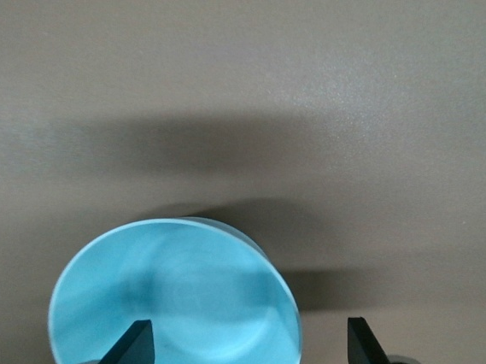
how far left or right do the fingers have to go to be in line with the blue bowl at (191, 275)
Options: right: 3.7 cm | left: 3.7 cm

left: 3.7 cm

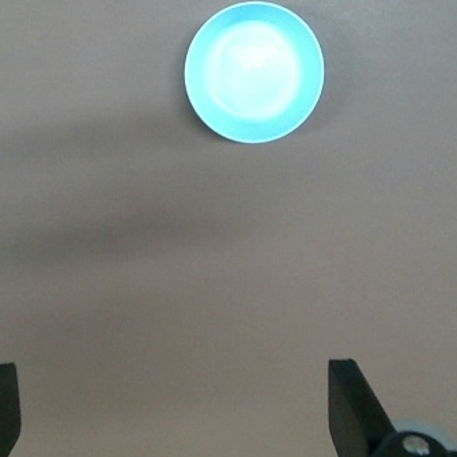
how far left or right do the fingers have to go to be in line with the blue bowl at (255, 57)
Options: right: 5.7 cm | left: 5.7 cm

right: 5.7 cm

